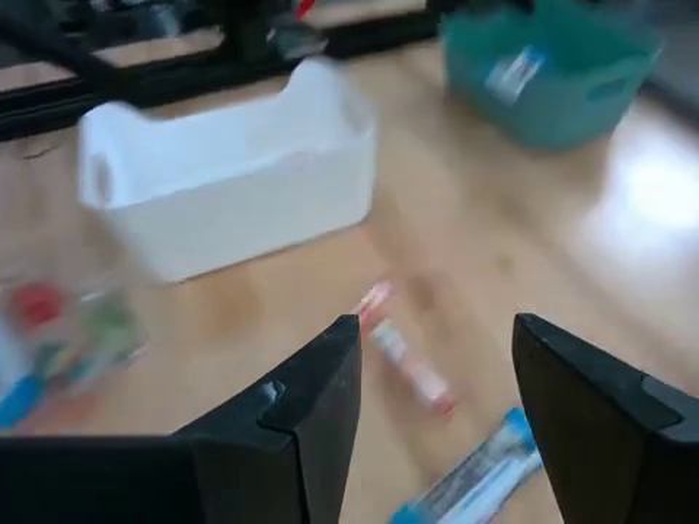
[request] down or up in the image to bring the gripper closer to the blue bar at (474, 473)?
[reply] down
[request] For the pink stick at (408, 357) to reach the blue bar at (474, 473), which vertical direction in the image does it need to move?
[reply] down
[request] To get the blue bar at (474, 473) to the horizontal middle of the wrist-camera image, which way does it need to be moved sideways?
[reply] left
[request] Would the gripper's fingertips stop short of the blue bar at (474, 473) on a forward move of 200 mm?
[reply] no
